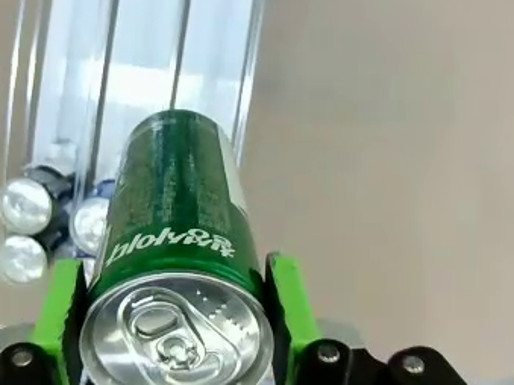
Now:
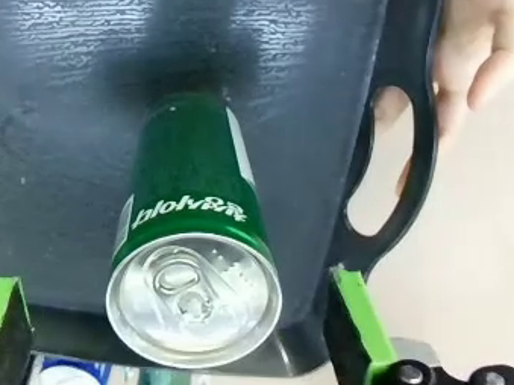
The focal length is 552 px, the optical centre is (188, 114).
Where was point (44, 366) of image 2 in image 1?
[79, 202]
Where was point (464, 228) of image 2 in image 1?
[448, 154]
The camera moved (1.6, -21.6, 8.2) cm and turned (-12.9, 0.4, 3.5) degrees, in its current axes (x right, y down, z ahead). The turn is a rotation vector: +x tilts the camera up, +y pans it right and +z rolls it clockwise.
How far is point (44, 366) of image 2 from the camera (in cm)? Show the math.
Match in image 1: (79, 202)
Lens distortion: too large to triangulate
Estimated depth ≈ 38.3 cm
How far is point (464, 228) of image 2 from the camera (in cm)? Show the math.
Match in image 1: (448, 154)
Lens distortion: too large to triangulate
Estimated depth ≈ 49.5 cm
